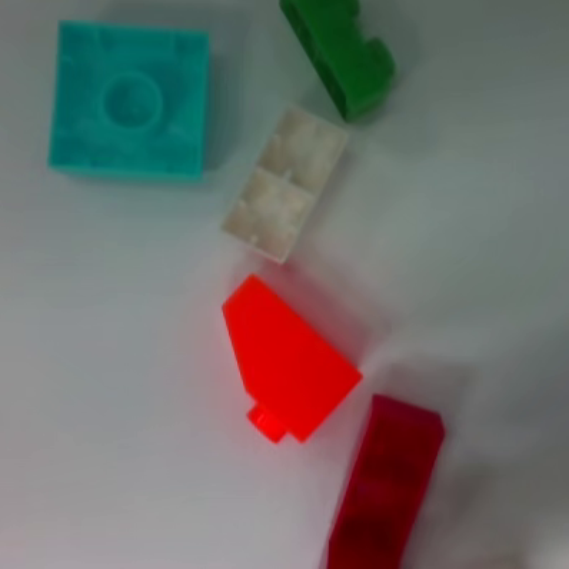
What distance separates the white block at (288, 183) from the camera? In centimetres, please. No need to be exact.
18 centimetres
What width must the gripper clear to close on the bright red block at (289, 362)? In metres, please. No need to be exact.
0.02 metres
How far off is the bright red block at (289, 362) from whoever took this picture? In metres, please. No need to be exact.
0.18 metres
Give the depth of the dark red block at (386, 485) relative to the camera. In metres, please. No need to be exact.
0.18 metres
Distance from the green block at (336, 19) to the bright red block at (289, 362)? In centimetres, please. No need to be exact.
7 centimetres
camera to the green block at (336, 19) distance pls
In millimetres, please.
186 millimetres
